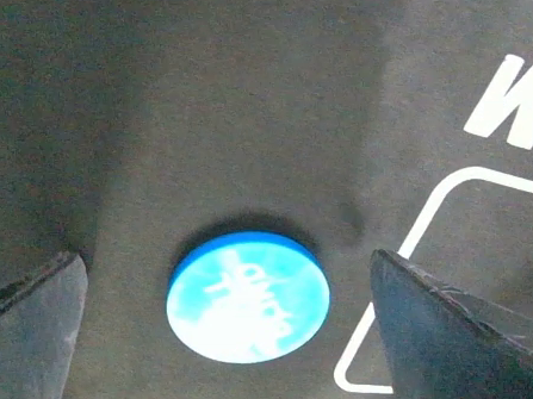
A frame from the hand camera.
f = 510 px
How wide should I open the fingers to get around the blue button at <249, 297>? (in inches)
~2.0 inches

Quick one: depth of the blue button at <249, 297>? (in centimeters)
~15.5 centimeters

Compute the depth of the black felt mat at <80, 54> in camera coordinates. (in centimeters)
~12.0 centimeters

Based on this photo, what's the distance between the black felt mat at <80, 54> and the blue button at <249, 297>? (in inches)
~3.3 inches

